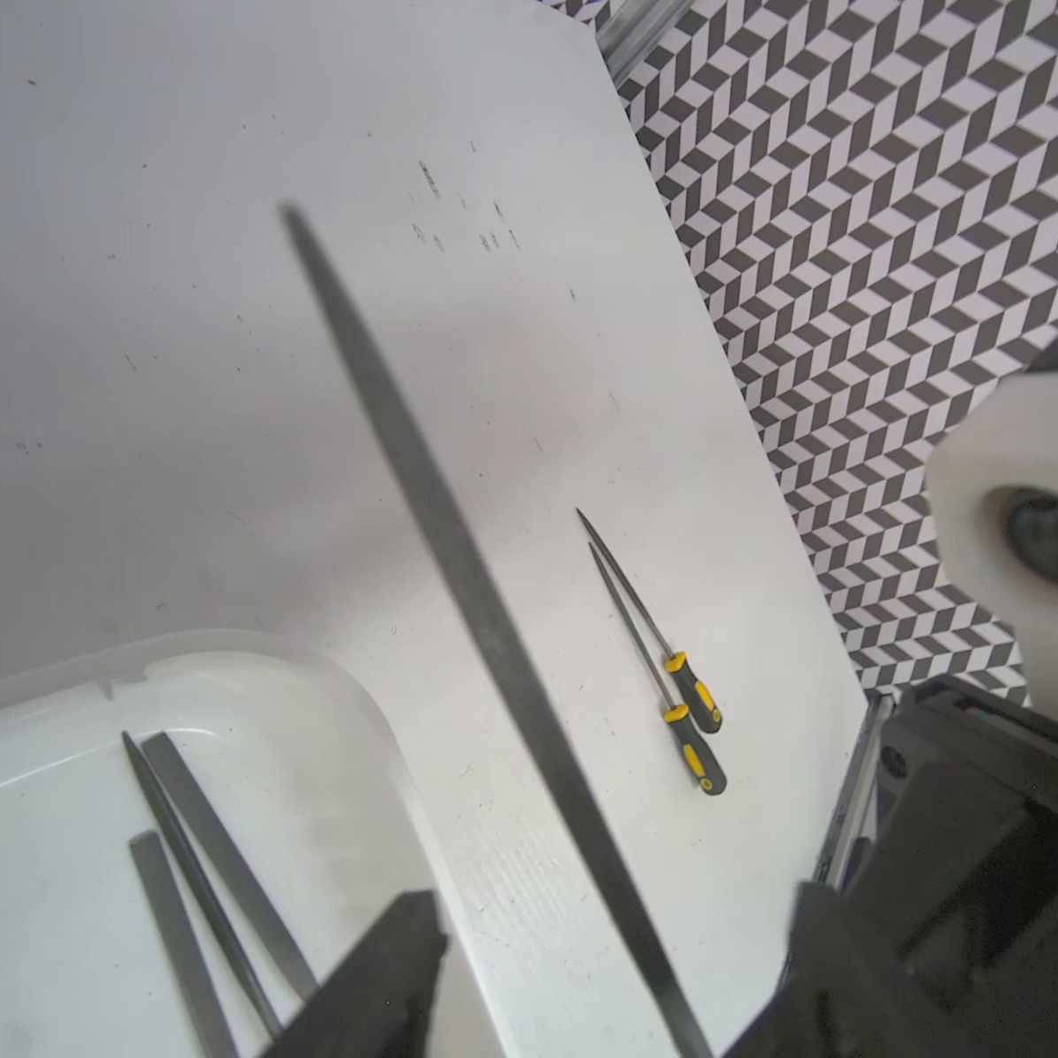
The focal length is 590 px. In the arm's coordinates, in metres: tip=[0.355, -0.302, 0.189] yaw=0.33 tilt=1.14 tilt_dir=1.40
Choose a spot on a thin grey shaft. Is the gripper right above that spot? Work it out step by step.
Thin grey shaft: pixel (145, 846)
Where the gripper would land: (209, 874)
Gap right in the picture ≈ -0.021 m
Gap up in the picture ≈ 0.008 m
Picture right, in the arm's axes = (cos(yaw), sin(yaw)) = (cos(0.33), sin(0.33)) = (0.946, 0.324)
Picture up, in the arm's axes = (-sin(yaw), cos(yaw)) = (-0.324, 0.946)
Move = gap right × picture right + gap up × picture up = -0.021 × (0.946, 0.324) + 0.008 × (-0.324, 0.946) = (-0.022, 0.001) m
Goal = tip + move = (0.355, -0.302) + (-0.022, 0.001) = (0.333, -0.301) m
Length of the move = √((-0.022)² + 0.001²) = 0.022 m
Lined up (within 0.02 m)? 0.022 ≥ 0.02, so no
